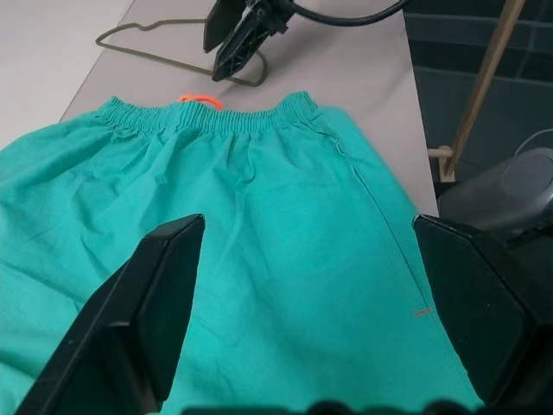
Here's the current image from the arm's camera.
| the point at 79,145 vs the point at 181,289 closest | The point at 181,289. |
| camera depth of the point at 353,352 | 19.7 centimeters. |
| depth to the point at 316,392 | 18.6 centimeters. |
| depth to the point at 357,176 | 25.1 centimeters. |
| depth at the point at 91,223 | 27.7 centimeters. |
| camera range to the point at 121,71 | 41.6 centimeters. |
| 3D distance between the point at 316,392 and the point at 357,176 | 14.6 centimeters. |
